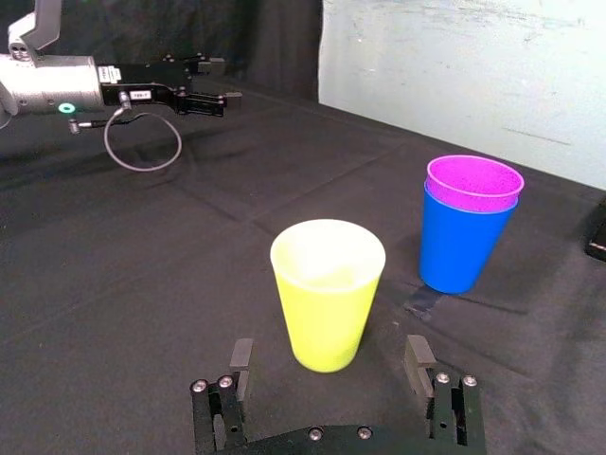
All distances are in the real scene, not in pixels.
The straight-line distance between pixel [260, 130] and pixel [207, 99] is 18 cm.
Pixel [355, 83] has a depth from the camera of 95 cm.
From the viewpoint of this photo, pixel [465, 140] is 80 cm away.
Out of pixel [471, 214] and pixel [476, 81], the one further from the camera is pixel [476, 81].
